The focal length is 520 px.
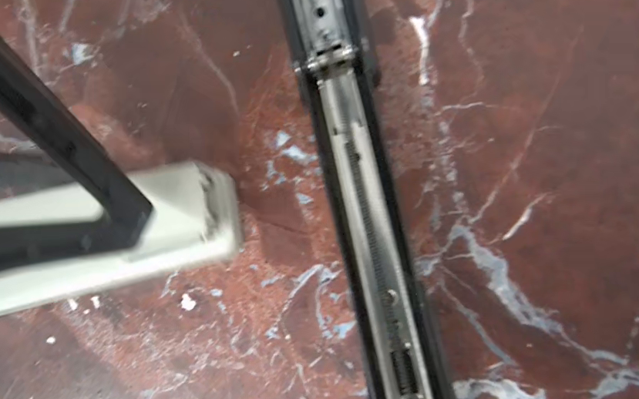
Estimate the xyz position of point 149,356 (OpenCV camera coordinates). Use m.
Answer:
(-0.070, 0.060, 0.204)

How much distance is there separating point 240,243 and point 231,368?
4.6 centimetres

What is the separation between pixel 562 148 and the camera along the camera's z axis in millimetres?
196

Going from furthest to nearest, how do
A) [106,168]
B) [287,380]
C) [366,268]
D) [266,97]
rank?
[266,97] → [287,380] → [366,268] → [106,168]

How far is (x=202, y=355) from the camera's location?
201mm

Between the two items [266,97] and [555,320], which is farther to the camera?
[266,97]

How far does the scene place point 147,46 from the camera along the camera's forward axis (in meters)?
0.23

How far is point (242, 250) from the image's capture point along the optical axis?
0.679ft

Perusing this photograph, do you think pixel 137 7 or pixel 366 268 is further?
pixel 137 7

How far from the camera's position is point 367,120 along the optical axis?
0.18m

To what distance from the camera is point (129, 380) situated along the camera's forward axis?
20.4 centimetres

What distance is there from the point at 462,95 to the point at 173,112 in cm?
11.9

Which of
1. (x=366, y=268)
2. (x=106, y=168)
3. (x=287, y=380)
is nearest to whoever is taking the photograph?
(x=106, y=168)

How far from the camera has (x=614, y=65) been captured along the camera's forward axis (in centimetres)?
19.9

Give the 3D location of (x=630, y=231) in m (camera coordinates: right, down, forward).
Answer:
(0.104, 0.011, 0.187)

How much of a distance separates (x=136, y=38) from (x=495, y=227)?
172 millimetres

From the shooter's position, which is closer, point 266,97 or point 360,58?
point 360,58

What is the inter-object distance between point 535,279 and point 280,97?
116mm

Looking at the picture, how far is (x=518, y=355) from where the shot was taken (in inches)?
7.25

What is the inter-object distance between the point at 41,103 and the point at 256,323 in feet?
0.38

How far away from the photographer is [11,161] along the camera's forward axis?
16.3cm

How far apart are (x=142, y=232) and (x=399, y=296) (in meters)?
0.08

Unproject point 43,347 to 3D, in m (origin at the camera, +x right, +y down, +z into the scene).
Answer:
(-0.120, 0.060, 0.213)
